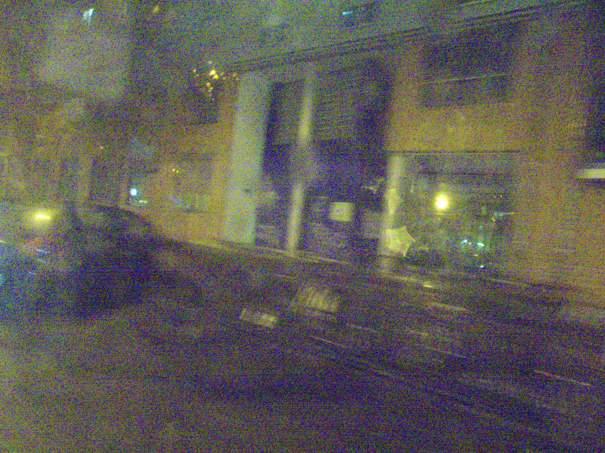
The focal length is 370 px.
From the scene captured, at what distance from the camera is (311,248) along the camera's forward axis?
13.7 meters

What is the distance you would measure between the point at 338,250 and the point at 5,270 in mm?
9693

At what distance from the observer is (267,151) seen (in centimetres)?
1586

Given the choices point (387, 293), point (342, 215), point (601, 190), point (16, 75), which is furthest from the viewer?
point (342, 215)

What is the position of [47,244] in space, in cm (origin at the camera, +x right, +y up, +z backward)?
(-307, -21, -452)

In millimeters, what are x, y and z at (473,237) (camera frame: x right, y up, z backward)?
(7885, -501, -17117)

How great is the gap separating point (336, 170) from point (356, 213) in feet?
5.54

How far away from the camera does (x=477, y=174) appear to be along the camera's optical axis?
1276 centimetres

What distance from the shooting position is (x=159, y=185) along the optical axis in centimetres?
1762

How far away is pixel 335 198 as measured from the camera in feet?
43.0

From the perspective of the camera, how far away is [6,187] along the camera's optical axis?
27.2 metres

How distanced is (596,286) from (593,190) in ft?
7.18

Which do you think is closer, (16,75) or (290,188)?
(16,75)

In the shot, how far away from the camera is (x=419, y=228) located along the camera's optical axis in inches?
721

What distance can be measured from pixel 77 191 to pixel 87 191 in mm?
1100

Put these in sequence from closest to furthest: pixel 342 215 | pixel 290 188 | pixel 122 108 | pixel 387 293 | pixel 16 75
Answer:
pixel 16 75 < pixel 122 108 < pixel 387 293 < pixel 342 215 < pixel 290 188

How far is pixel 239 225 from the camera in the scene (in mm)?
16166

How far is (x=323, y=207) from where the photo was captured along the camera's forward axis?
531 inches

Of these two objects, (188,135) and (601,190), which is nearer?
(601,190)

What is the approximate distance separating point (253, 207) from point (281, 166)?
8.50 ft

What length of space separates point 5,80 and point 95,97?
2.02 feet

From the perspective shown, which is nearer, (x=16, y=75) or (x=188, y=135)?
(x=16, y=75)

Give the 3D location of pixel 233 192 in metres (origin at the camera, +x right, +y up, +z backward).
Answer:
(-2.87, 1.36, -15.69)
